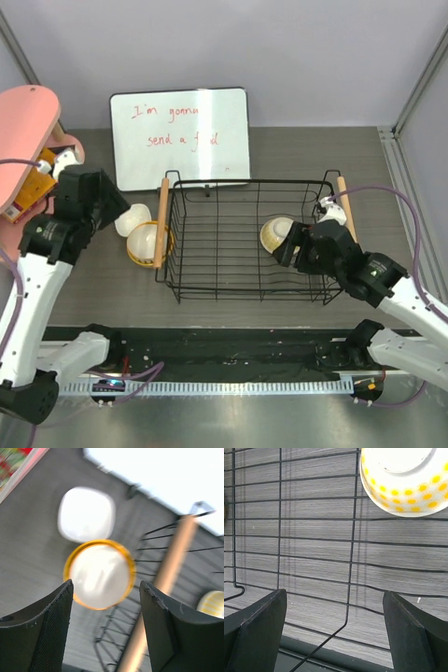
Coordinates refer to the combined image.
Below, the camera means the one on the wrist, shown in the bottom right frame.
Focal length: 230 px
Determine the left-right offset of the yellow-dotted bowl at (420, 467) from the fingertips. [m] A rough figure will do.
0.07 right
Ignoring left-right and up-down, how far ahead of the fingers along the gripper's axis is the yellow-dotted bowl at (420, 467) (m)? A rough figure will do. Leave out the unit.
0.11
